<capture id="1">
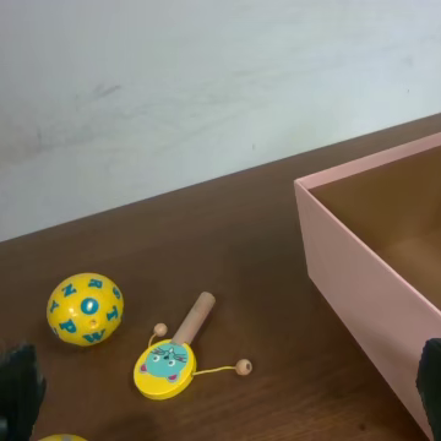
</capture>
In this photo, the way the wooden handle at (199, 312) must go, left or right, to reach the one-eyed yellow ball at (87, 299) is left.
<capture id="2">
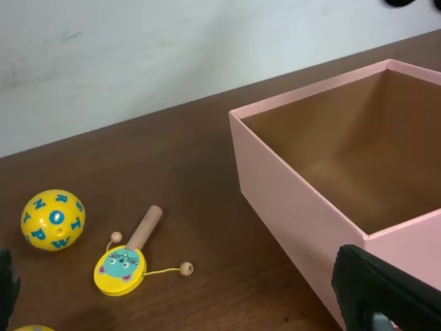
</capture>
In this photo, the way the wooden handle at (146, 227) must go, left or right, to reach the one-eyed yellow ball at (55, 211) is left.
